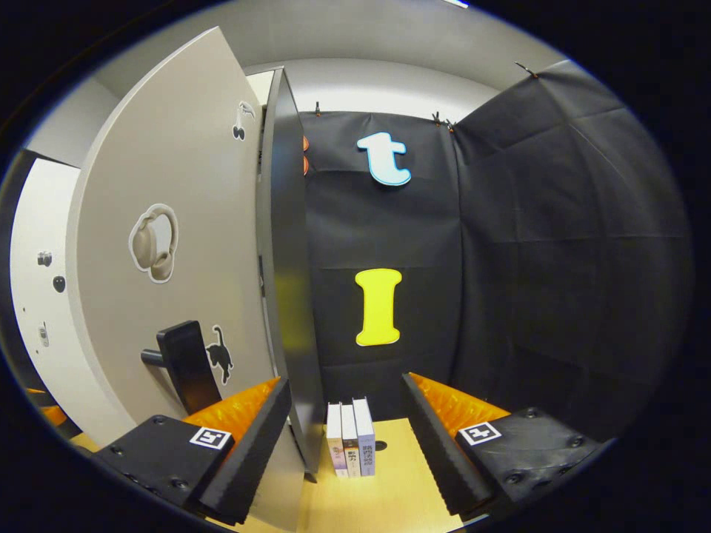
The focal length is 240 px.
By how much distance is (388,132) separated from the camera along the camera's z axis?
86.8cm

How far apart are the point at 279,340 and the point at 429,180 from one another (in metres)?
0.88

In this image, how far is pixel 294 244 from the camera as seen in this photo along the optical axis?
0.46 meters

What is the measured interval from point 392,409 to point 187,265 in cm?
105.3

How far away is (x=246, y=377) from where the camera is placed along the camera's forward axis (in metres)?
0.21

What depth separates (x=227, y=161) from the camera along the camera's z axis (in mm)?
208

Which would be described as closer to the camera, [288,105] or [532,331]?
[288,105]

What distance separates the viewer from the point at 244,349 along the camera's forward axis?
0.742 ft

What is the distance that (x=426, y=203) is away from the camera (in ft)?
2.89

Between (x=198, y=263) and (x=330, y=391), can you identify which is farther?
(x=330, y=391)

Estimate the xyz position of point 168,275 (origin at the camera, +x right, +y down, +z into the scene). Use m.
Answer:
(-0.125, 0.006, 0.122)

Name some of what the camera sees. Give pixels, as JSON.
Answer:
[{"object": "wooden floor", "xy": [384, 488]}]

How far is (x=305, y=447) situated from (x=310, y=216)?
2.485ft

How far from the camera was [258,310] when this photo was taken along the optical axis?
288 millimetres

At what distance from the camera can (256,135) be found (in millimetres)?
290

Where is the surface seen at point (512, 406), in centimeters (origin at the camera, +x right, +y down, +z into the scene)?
(57.6, 55.5, 55.2)

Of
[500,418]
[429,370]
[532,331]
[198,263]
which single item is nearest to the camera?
[500,418]

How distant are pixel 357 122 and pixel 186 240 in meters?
0.99
